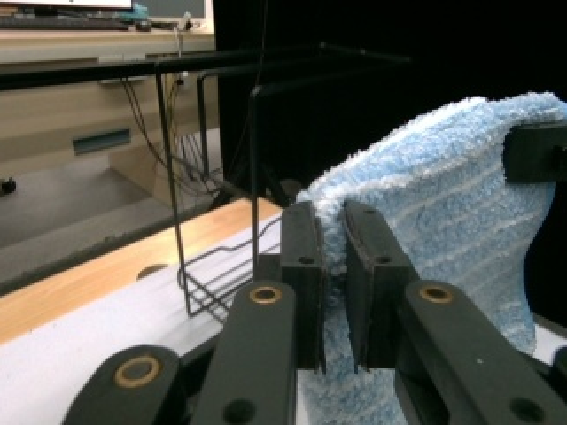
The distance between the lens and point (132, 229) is 162.1 cm.
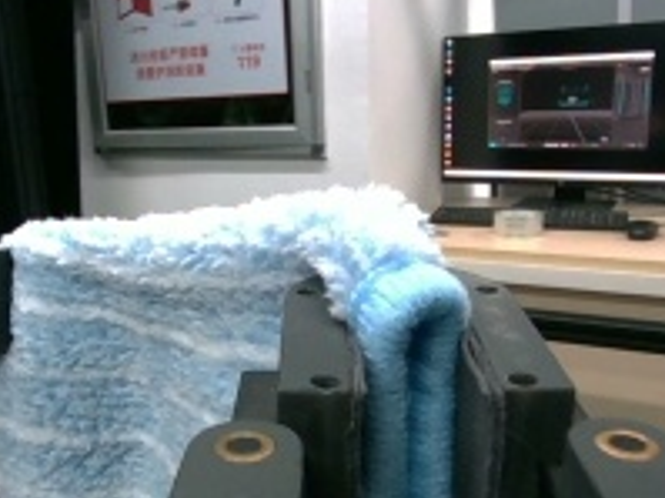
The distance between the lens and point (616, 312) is 134.0 cm.
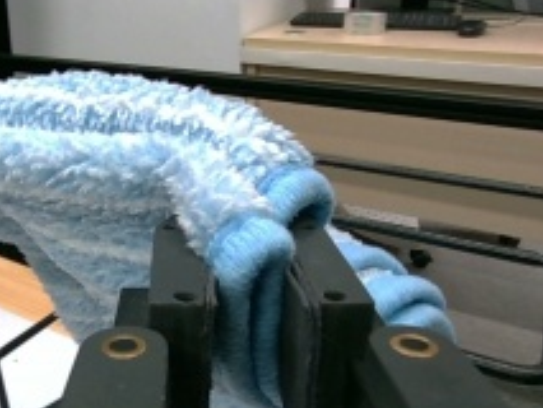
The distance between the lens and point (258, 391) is 9.0 cm.
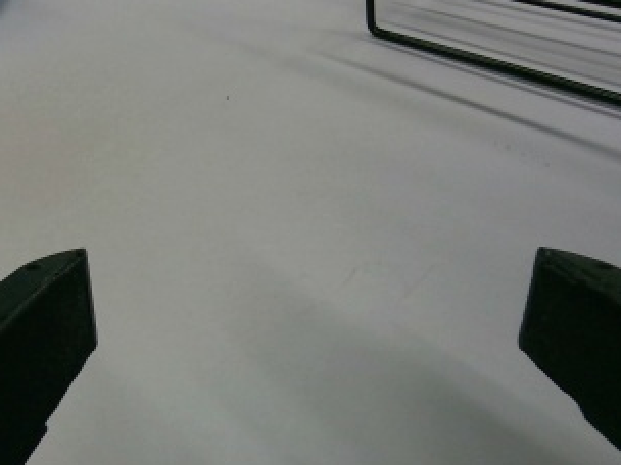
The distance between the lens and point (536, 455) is 11.8 cm.
